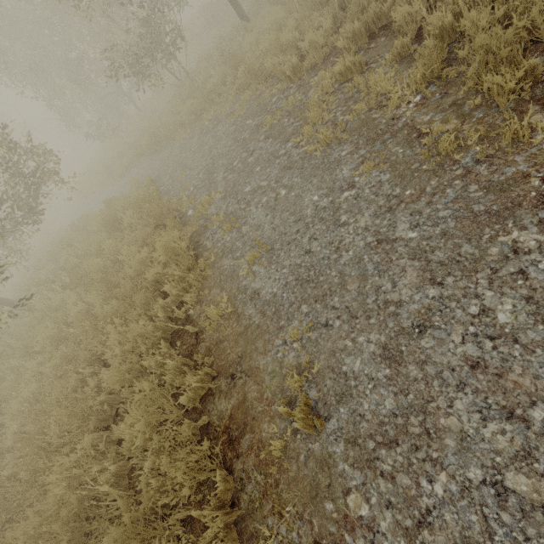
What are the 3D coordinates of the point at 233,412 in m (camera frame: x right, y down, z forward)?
(-0.40, 1.45, 2.80)

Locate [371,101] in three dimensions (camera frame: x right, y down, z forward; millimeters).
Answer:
(1457, -2487, 3969)

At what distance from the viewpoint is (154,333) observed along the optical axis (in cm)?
409

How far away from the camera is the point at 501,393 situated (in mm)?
1697

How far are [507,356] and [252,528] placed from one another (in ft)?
7.43

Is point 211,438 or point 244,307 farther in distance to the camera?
point 244,307

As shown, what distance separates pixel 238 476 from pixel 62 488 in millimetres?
2050

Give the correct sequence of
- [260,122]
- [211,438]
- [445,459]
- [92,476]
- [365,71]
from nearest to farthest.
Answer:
[445,459]
[211,438]
[92,476]
[365,71]
[260,122]

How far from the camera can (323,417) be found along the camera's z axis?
225 cm

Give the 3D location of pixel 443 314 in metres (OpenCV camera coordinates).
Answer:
(1.33, 0.33, 2.11)

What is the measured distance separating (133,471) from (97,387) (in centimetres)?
173

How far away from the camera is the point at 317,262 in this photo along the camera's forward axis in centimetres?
316

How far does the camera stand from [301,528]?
6.42 feet

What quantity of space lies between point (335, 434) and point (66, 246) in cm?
1099

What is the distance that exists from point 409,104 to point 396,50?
4.30 ft

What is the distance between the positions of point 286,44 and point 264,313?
7402 mm

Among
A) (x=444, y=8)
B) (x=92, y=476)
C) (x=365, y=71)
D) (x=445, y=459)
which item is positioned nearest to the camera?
(x=445, y=459)

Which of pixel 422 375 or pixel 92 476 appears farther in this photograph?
pixel 92 476

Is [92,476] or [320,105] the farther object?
[320,105]

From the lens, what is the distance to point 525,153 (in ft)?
7.75

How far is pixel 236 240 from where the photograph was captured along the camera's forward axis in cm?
444

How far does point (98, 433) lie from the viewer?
11.5 ft

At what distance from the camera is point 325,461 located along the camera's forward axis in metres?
2.08
